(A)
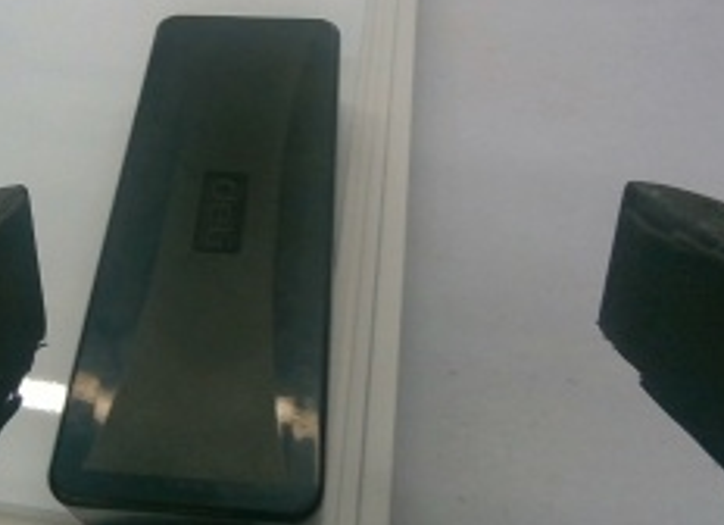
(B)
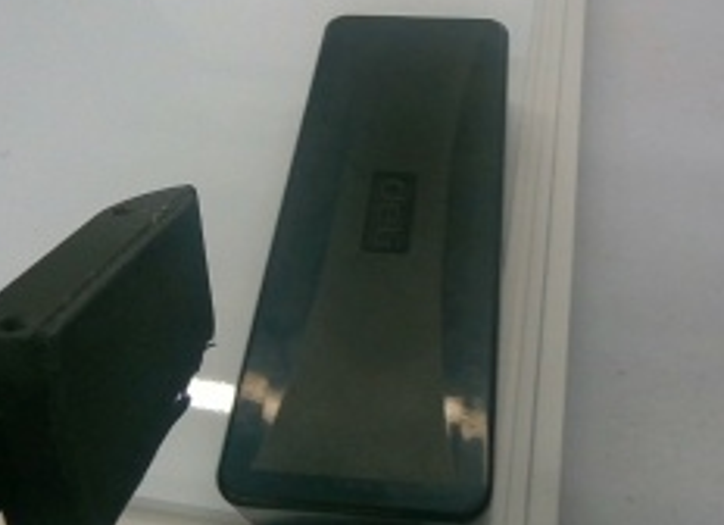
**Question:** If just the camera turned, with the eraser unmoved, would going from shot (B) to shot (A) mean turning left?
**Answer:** No.

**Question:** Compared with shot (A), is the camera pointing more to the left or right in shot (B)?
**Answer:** Left.

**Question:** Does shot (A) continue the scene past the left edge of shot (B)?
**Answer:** No.

